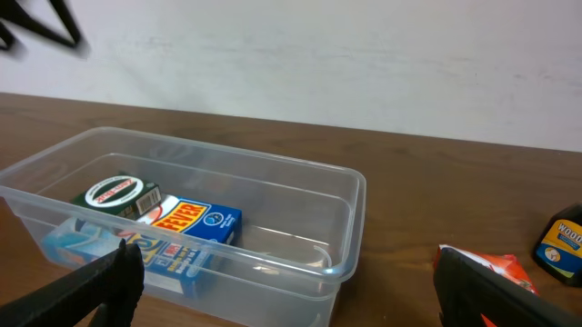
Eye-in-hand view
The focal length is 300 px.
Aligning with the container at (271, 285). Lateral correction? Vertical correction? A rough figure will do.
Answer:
left 0 in and down 4 in
